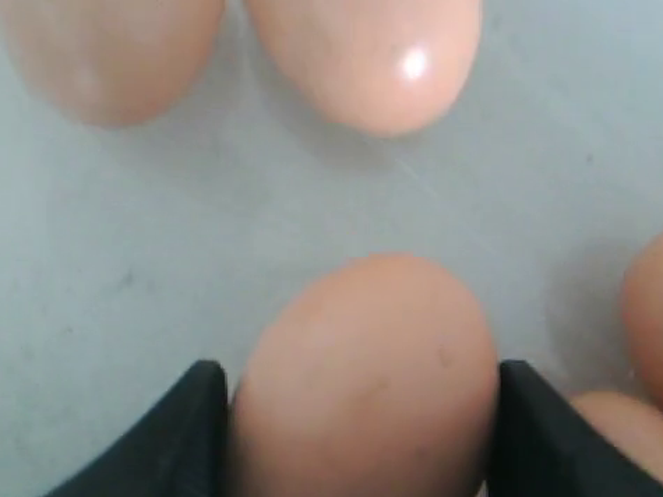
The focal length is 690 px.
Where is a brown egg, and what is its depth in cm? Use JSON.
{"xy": [363, 404], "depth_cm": 9.5}
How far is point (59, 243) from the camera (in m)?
0.15
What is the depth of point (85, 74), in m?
0.12
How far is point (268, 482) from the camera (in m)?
0.10
